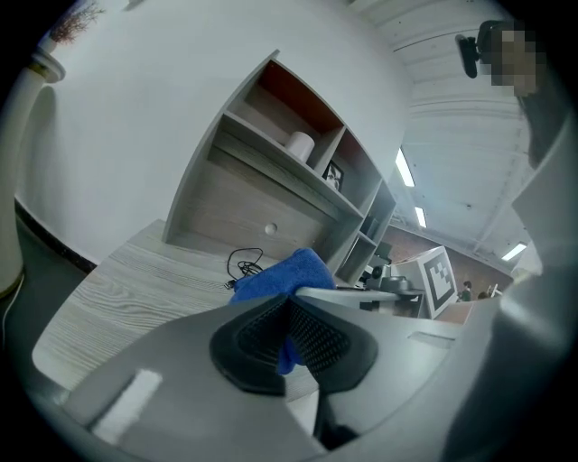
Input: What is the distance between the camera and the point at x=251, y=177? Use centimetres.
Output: 43.8
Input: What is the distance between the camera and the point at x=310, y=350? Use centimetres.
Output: 7.3
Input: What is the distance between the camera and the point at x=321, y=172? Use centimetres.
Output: 39.4
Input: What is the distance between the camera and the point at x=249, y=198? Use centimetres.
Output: 46.0
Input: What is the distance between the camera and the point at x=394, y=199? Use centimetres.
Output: 64.1
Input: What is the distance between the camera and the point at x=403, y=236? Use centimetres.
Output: 426.1
